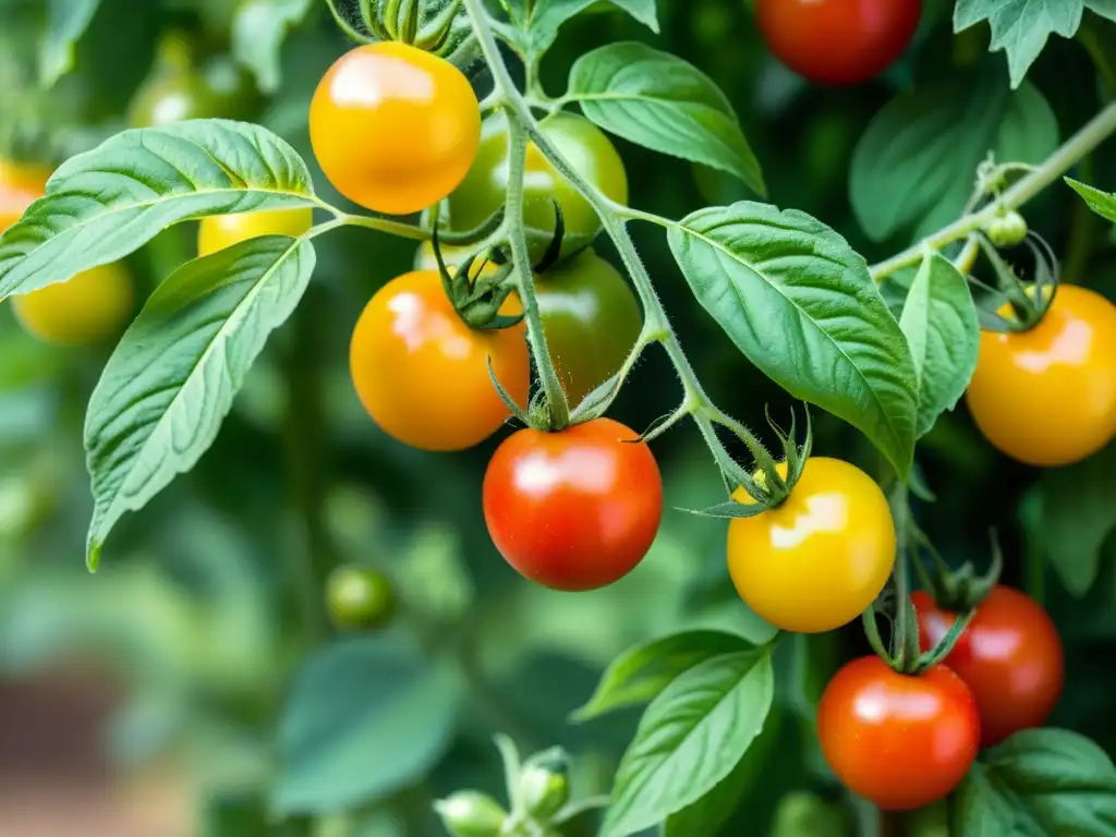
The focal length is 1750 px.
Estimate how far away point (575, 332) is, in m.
0.31
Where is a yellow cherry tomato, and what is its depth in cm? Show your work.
Position in the image: (432, 366)
Endpoints: (365, 308), (501, 422)
Size in the image = sqrt((501 - 365)**2 + (422 - 308)**2) = 177 px
Physical size ~ 3.0 cm
Depth = focal length * physical size / size in the image = 1750 * 3.0 / 177 = 29.7 cm
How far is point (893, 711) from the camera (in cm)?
30.4
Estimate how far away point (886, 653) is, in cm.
30.9
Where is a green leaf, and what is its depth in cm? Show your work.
Position in the image: (183, 370)
Endpoints: (87, 559), (277, 235)
Size in the image = sqrt((277 - 87)**2 + (559 - 235)**2) = 376 px
Physical size ~ 5.7 cm
Depth = focal length * physical size / size in the image = 1750 * 5.7 / 376 = 26.5 cm
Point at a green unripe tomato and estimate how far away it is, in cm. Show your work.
Position in the image: (543, 182)
Endpoints: (451, 195), (622, 171)
Size in the image = sqrt((622 - 451)**2 + (195 - 171)**2) = 173 px
Physical size ~ 3.1 cm
Depth = focal length * physical size / size in the image = 1750 * 3.1 / 173 = 31.4 cm
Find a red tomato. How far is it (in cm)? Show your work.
Position in the image: (573, 504)
Endpoints: (484, 514), (660, 493)
Size in the image = sqrt((660 - 484)**2 + (514 - 493)**2) = 177 px
Physical size ~ 2.8 cm
Depth = focal length * physical size / size in the image = 1750 * 2.8 / 177 = 27.7 cm
